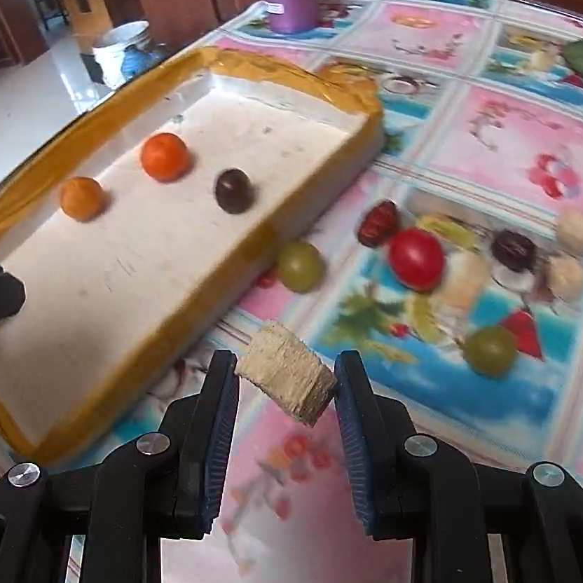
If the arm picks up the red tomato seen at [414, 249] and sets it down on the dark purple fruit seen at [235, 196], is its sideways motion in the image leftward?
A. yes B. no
A.

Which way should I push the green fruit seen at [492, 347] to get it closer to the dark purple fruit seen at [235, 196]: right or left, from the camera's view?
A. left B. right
A.

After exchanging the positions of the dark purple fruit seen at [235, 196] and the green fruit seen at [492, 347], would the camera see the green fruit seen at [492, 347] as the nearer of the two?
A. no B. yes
A.

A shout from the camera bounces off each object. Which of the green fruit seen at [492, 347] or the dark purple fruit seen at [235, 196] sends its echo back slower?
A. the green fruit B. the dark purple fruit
B.

